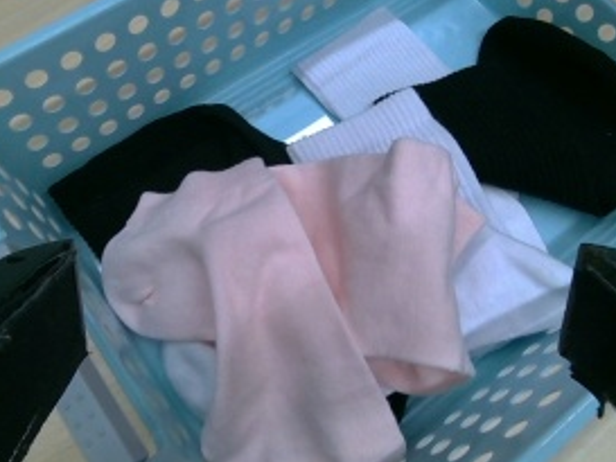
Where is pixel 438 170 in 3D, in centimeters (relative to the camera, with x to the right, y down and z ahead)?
(4.7, -2.2, 18.0)

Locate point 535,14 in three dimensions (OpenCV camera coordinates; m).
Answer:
(0.124, -0.119, 0.275)

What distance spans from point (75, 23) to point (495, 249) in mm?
190

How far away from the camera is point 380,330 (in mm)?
172

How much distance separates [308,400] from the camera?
0.603ft

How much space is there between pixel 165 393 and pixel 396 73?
201mm

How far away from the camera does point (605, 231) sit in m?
0.254

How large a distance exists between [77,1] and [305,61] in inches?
5.62

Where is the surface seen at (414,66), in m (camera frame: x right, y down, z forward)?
(0.058, -0.091, 0.273)

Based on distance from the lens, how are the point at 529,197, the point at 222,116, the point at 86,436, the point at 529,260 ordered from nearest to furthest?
the point at 86,436, the point at 529,260, the point at 222,116, the point at 529,197

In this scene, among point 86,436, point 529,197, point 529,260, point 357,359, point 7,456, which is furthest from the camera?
point 529,197

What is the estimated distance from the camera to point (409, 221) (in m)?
0.173

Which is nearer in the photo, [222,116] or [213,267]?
[213,267]

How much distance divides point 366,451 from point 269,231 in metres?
0.088

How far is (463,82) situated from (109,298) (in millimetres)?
201

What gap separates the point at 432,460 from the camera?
6.85 inches

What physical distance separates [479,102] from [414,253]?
0.114 m

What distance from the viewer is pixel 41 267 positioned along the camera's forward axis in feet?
0.247

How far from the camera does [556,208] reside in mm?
255

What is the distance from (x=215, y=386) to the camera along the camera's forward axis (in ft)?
0.598

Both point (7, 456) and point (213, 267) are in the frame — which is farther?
point (213, 267)

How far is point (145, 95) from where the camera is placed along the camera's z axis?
226 mm

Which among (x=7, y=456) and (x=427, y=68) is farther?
(x=427, y=68)
